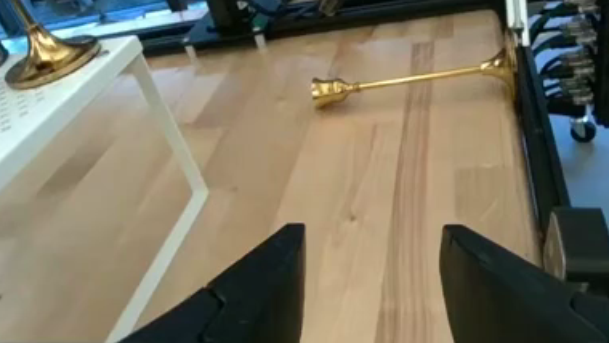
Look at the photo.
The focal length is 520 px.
* **axial distance tip to the candle stick holder @ (56, 55):** 255 mm
* **sideways and up-down TCP shift to the candle stick holder @ (56, 55):** 192 mm to the left, 0 mm up
